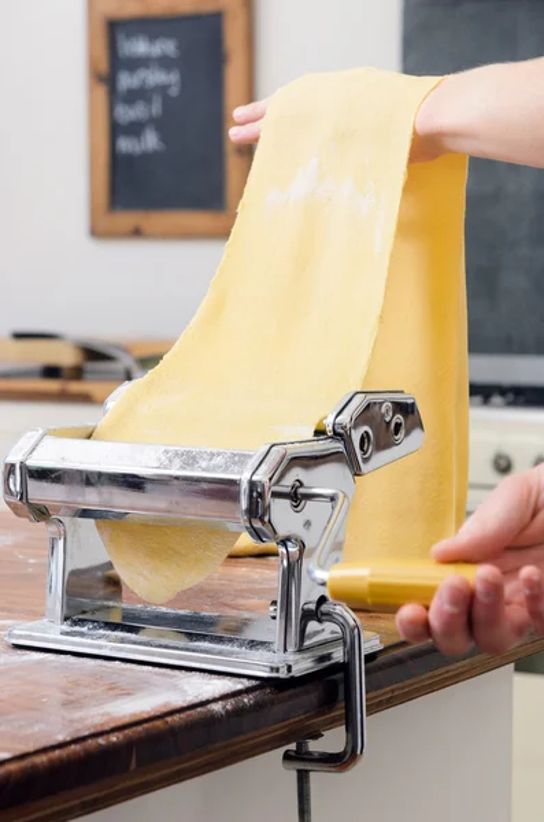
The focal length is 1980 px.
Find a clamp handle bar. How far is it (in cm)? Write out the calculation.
Location: (350, 692)
Opposite edges: (333, 771), (344, 606)
Size in the image = √((344 - 333)² + (771 - 606)²) = 165 px
True size ≈ 9.4 cm
Depth = focal length · true size / size in the image = 1980 · 9.4 / 165 = 112.8 cm
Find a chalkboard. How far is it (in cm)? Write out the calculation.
Location: (167, 113)
Opposite edges: (167, 18), (167, 207)
Size in the image = 207 - 18 = 189 px
True size ≈ 28.7 cm
Depth = focal length · true size / size in the image = 1980 · 28.7 / 189 = 300.7 cm
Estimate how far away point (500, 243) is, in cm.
261.8
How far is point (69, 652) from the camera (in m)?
1.165
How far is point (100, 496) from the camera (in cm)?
116.7
